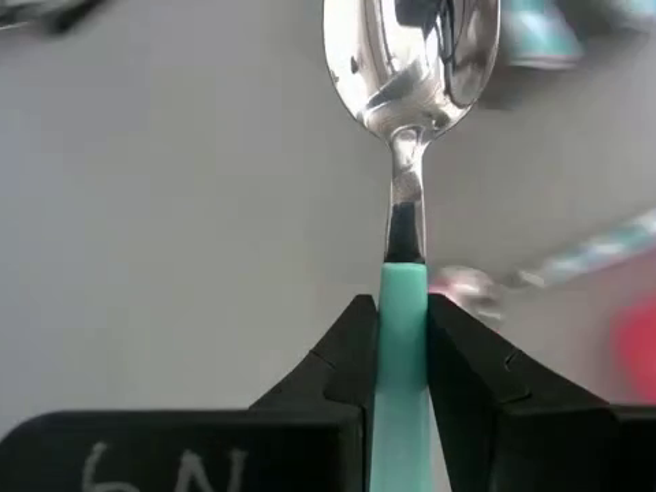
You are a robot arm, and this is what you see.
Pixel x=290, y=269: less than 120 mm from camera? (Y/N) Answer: N
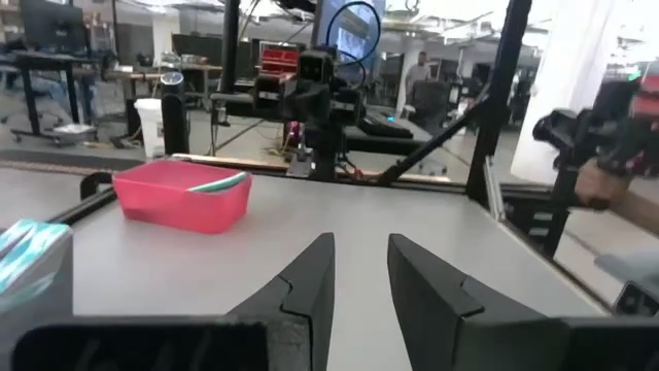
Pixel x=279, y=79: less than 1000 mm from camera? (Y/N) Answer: Y
